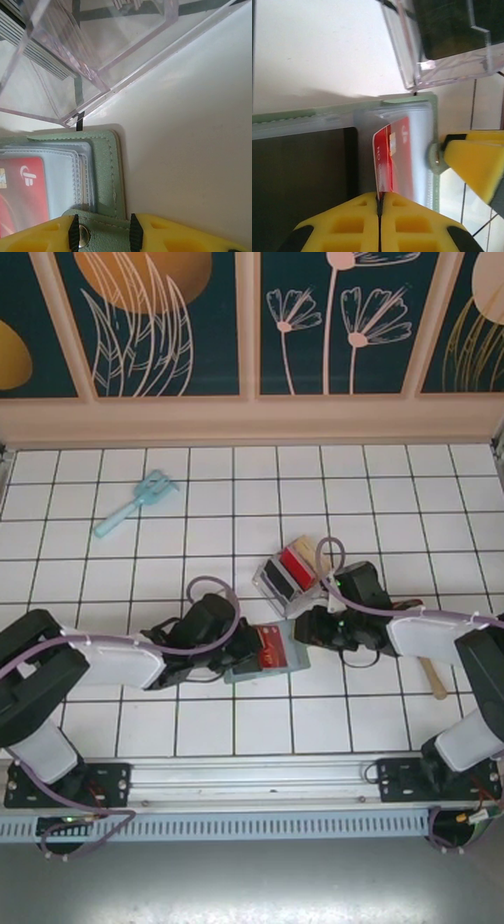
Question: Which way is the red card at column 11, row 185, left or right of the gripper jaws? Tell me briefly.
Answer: left

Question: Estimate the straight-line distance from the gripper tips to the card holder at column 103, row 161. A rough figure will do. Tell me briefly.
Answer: 3 centimeters away.

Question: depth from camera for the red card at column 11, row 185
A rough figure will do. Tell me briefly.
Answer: It's 12 centimeters away.

